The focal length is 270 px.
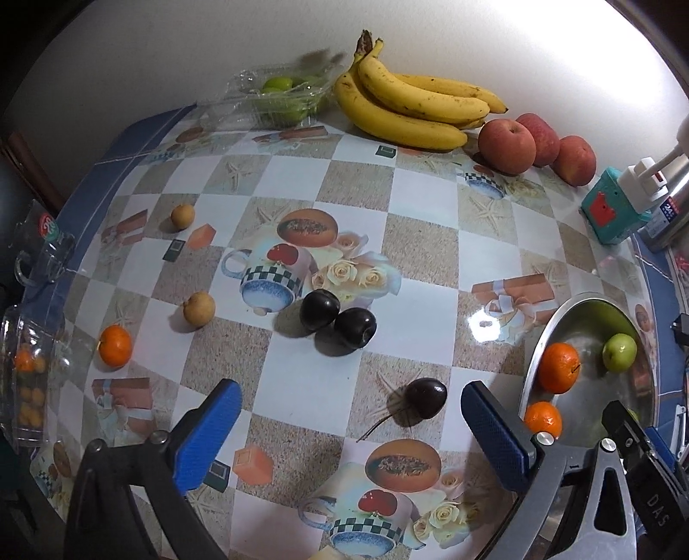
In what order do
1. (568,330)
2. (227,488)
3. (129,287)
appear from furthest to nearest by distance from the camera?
(129,287)
(568,330)
(227,488)

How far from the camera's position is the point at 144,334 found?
185 millimetres

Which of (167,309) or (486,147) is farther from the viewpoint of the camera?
(486,147)

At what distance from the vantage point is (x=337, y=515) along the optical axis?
0.139 m

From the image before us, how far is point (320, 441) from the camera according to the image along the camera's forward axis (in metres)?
0.161

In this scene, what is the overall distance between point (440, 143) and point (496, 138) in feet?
0.223

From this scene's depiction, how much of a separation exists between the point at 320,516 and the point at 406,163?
328 millimetres

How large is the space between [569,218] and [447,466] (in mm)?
318

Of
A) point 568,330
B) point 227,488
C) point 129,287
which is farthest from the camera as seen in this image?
point 129,287

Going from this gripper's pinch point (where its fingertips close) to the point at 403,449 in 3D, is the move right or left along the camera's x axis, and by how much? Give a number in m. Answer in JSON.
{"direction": "right", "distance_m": 0.038}

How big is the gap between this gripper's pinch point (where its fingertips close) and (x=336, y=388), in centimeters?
5.1

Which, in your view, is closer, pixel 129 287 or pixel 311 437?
pixel 311 437

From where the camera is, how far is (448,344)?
18.5 cm

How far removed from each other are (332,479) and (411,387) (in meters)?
0.083

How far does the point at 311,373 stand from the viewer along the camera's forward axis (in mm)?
178

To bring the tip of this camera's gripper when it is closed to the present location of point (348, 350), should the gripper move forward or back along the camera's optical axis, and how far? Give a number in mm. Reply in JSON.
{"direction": "forward", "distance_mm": 54}

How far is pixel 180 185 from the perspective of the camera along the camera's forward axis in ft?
0.805

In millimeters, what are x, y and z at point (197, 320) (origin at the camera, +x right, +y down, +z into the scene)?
(-114, 13, 175)

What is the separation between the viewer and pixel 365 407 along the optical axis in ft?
0.556

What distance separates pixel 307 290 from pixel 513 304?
0.567 ft

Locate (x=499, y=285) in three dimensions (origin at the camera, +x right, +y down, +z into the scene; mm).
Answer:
(130, -15, 202)

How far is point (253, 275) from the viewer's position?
20.4 cm

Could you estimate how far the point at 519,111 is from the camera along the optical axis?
0.260 m

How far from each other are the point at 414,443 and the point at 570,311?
16.4 centimetres

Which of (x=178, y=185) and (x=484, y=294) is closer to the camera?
(x=484, y=294)

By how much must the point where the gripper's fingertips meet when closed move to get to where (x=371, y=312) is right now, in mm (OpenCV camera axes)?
(17, -28, 63)

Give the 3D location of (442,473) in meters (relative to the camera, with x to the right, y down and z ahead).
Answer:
(0.066, 0.121, 0.151)
